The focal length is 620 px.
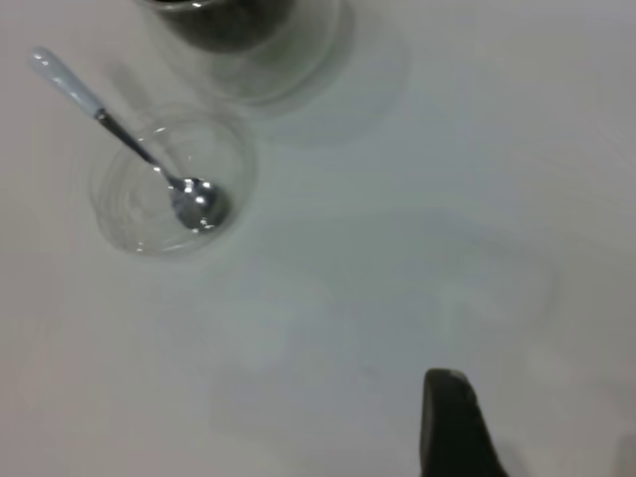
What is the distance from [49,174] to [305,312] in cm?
18.9

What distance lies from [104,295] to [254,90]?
0.439 feet

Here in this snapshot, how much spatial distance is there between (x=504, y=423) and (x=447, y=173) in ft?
0.362

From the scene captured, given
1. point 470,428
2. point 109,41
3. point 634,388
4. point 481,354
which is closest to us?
point 470,428

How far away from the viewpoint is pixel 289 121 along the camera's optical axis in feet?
1.053

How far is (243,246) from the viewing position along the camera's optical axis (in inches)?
11.65

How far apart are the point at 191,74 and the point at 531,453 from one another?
0.265 metres

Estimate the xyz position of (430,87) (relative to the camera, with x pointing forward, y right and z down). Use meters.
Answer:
(0.302, 0.055, -0.073)

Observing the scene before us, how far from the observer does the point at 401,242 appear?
271 millimetres

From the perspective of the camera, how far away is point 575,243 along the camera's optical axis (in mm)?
247

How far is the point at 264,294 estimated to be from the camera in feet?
0.922

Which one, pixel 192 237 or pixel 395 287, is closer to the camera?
pixel 395 287

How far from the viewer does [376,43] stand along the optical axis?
0.325 m

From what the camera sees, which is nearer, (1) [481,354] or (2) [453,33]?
(1) [481,354]

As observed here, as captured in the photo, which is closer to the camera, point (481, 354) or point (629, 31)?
point (481, 354)

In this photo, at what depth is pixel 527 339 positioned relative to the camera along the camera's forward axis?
237 mm

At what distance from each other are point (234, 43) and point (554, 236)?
0.171 meters

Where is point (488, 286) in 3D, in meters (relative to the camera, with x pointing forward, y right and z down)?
(0.250, 0.069, 0.019)

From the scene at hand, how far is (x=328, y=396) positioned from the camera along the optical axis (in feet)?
0.824

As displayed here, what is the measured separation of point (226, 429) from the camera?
0.847 ft

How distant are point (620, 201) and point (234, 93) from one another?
0.658 feet

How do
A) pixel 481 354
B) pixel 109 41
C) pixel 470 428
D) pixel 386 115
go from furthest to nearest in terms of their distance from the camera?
pixel 109 41 → pixel 386 115 → pixel 481 354 → pixel 470 428

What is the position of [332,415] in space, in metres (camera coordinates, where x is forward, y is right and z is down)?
(0.247, 0.006, 0.071)
